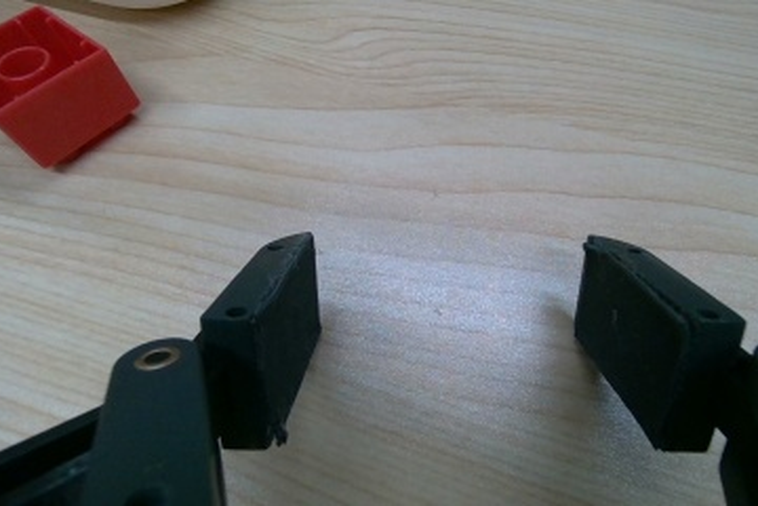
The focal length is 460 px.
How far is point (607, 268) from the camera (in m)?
0.08
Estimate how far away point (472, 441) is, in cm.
9.4
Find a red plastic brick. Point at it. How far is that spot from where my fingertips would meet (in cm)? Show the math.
Where the fingertips would meet: at (447, 279), depth: about 11.2 cm
Red plastic brick: at (47, 85), depth: about 11.0 cm
Ahead = object depth - fingertip depth = 11.0 - 11.2 = -0.2 cm
Right of the fingertips: about -9.7 cm
Down from the fingertips: about -4.7 cm
Distance = sqrt(ahead^2 + right^2 + down^2) = sqrt((-0.2)^2 + (-9.7)^2 + (-4.7)^2) = 10.8 cm
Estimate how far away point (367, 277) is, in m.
0.11
